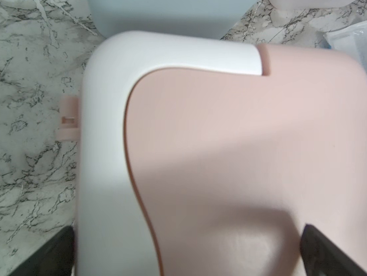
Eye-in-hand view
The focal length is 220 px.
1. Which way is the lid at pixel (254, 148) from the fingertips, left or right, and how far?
My estimate is 1.2 inches to the right.
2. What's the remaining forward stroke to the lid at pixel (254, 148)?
Still 0.5 inches.
